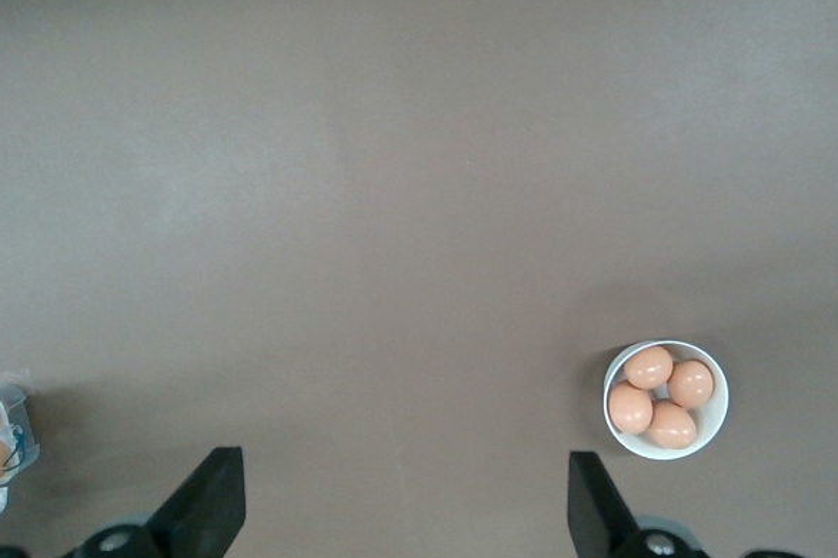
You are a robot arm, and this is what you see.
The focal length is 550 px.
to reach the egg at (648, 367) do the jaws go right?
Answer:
yep
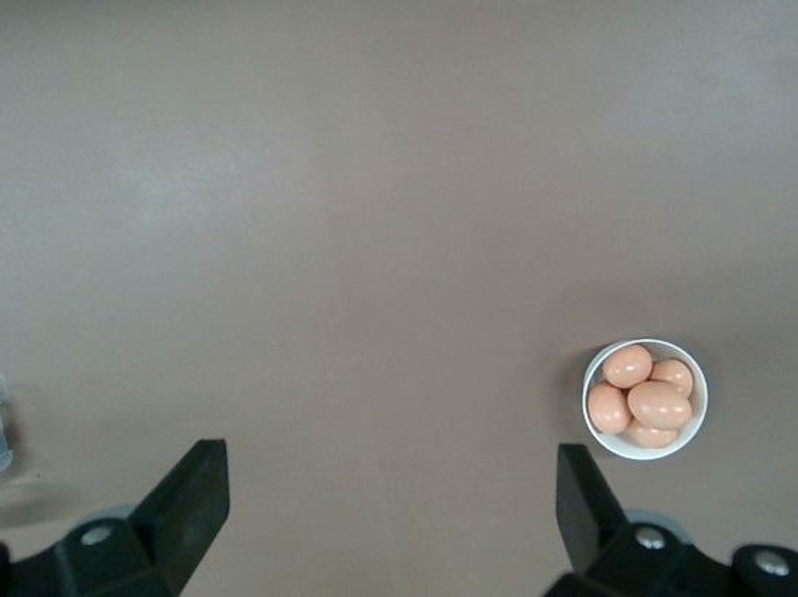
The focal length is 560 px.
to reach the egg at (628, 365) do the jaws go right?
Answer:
yep
